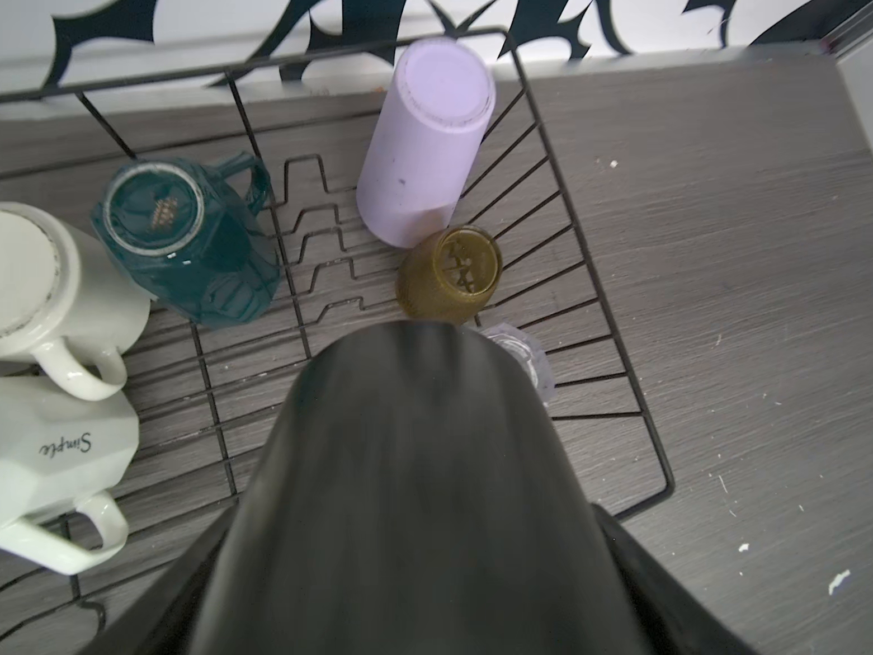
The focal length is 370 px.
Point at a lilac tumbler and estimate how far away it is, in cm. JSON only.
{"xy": [443, 93], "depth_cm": 20.5}
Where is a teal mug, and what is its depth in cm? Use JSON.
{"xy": [174, 224], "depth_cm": 18.5}
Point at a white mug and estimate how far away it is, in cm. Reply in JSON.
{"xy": [18, 289], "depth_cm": 19.4}
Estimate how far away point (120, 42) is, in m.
0.313
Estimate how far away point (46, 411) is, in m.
0.200
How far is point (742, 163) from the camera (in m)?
0.456
